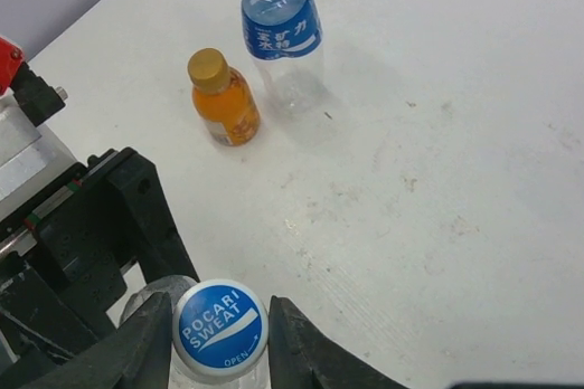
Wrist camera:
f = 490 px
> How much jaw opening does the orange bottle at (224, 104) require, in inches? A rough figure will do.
Something like 2in.
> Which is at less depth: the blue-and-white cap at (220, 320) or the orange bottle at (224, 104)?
the blue-and-white cap
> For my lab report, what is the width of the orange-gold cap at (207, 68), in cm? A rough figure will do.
Around 4cm across.
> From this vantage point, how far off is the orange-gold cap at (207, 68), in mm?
I'd say 485mm.
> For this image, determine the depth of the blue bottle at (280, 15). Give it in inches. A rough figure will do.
Looks like 17in.
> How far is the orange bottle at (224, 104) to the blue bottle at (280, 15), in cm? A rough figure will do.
Straight line: 12cm.
